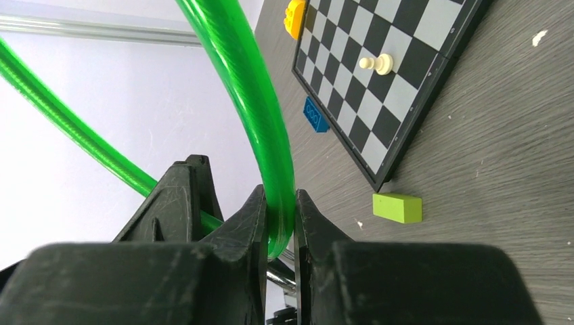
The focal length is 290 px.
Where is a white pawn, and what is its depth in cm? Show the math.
Position in the image: (379, 63)
Opposite edges: (364, 68), (392, 62)
Size in pixels = sqrt((392 - 364)**2 + (68 - 62)**2) = 29 px
Physical size ~ 2.9 cm
Distance from the camera = focal length * physical size / size in pixels = 290 * 2.9 / 29 = 29.0 cm
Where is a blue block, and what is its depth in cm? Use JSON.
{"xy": [313, 115], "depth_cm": 47.1}
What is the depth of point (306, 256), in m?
0.070
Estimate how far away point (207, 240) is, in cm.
8.5
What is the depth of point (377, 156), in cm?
33.0
